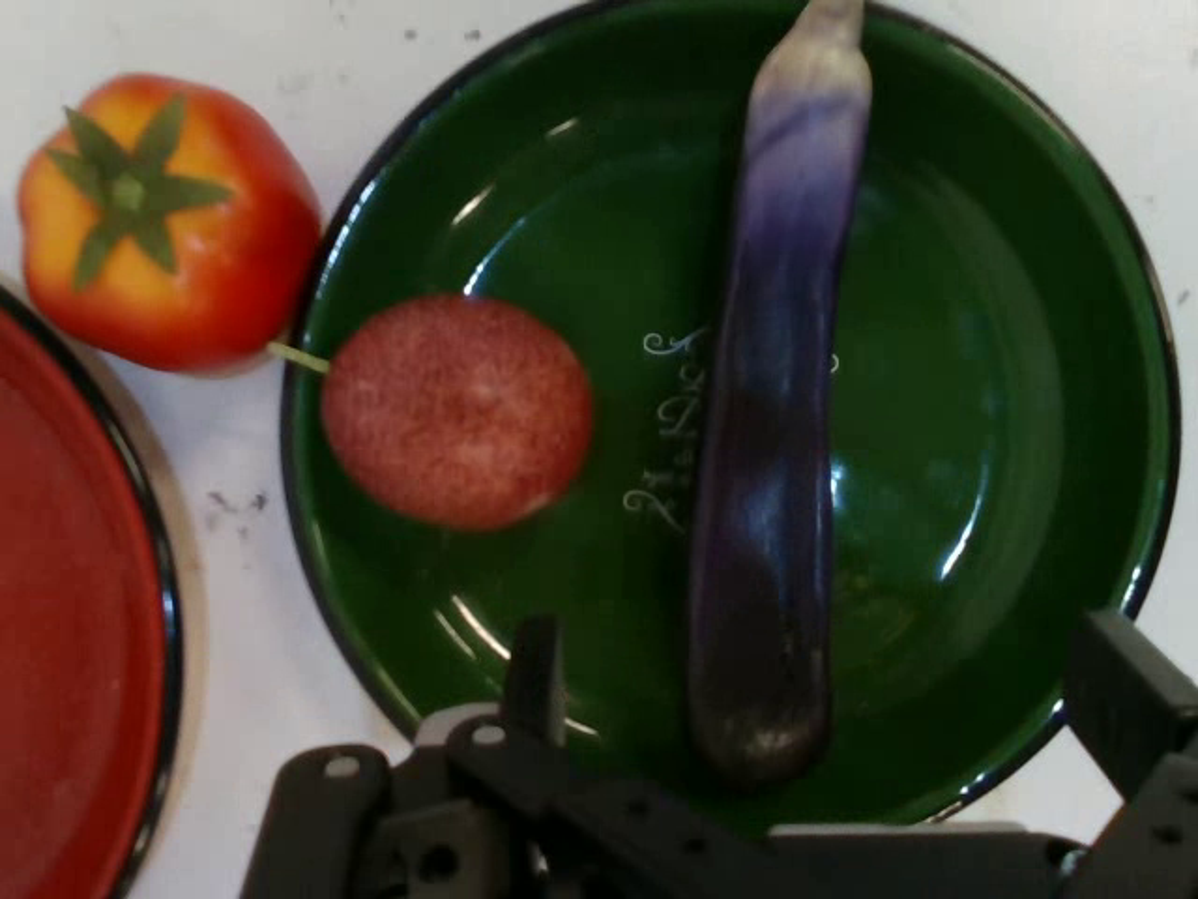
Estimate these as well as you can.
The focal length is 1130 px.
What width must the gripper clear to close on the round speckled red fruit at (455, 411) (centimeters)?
6.6
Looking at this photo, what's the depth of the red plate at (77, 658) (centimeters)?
32.5
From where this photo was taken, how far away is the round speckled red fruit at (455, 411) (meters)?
0.264
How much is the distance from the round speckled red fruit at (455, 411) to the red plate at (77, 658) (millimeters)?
147
